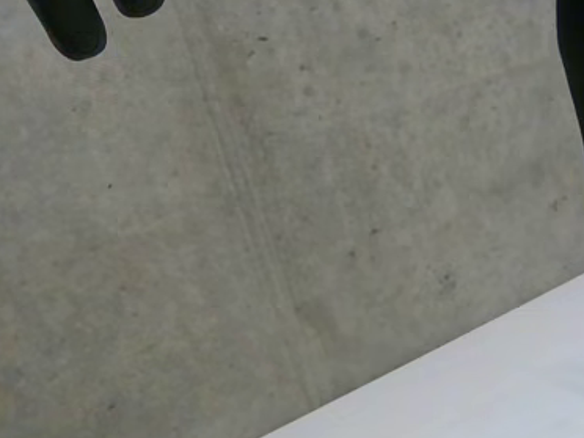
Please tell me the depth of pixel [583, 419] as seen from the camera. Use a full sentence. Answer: The distance between the lens and pixel [583, 419] is 0.507 metres.
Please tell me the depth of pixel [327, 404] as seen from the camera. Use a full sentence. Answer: The distance between the lens and pixel [327, 404] is 0.732 metres.
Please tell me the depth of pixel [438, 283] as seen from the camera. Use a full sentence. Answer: The distance between the lens and pixel [438, 283] is 0.781 metres.
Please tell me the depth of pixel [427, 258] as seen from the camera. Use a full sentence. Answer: The distance between the lens and pixel [427, 258] is 0.776 metres.
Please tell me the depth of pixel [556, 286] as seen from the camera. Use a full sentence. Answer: The distance between the lens and pixel [556, 286] is 0.842 metres.
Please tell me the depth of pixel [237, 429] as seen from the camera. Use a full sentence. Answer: The distance between the lens and pixel [237, 429] is 0.699 metres.
